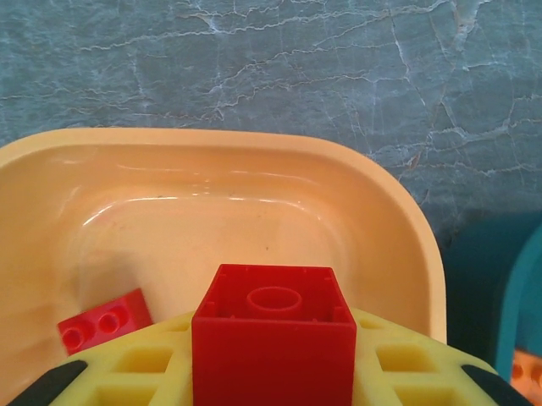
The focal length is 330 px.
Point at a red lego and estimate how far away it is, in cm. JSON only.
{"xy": [273, 327], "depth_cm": 5.6}
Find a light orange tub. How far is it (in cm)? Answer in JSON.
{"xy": [112, 211], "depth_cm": 15.7}
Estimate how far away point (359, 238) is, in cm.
15.1
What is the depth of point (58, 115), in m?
0.167
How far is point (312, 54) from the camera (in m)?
0.175
